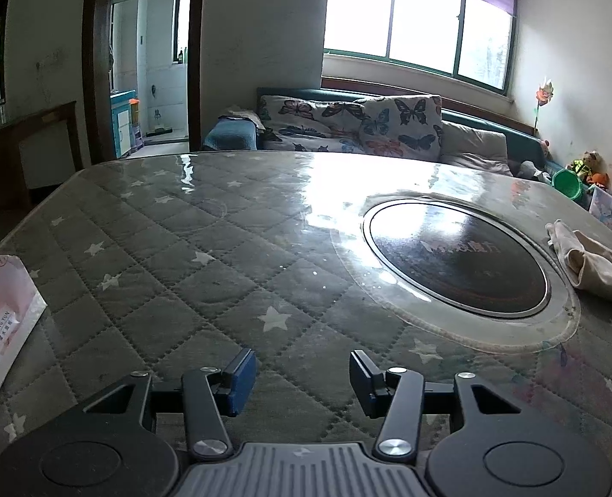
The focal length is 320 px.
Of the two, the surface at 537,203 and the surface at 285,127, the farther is the surface at 285,127.
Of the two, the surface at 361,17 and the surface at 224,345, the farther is the surface at 361,17.
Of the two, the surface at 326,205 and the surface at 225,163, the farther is the surface at 225,163.
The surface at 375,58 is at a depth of 245.3 centimeters.
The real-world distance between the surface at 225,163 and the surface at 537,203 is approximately 63.9 centimeters.
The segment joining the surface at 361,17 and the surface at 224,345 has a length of 301.2 centimeters.
